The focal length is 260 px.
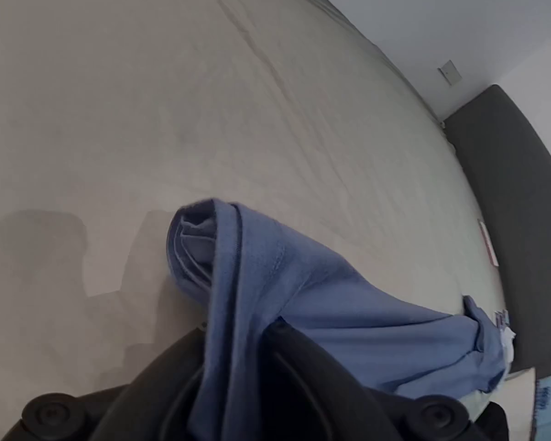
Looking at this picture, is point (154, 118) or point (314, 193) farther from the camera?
point (314, 193)

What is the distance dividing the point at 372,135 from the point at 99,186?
401mm

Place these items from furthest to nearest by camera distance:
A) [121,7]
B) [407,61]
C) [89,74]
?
[407,61]
[121,7]
[89,74]

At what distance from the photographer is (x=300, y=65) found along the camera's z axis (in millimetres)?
345

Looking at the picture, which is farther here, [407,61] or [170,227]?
[407,61]

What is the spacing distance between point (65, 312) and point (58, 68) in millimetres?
165

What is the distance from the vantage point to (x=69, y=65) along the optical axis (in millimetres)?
124

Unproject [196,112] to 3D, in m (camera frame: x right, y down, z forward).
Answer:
(-0.060, -0.084, 0.184)

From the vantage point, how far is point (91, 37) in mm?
142

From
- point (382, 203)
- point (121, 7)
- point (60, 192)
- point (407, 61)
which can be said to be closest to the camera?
point (60, 192)

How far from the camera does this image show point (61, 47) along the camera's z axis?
0.12 metres

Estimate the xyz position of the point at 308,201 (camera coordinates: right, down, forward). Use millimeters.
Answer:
(29, -16, 227)

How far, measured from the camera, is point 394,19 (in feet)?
3.14

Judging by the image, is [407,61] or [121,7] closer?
[121,7]

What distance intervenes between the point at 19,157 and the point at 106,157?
0.176 ft

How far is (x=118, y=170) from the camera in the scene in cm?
13.0

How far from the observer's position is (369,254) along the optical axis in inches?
10.19

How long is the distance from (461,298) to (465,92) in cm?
150.3

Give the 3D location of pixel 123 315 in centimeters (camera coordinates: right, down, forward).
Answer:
(-7.2, 4.8, 10.7)

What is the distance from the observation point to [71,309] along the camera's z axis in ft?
0.30

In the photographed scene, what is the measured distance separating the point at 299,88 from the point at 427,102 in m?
1.52

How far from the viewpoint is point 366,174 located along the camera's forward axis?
325 mm

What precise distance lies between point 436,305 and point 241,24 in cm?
49.9
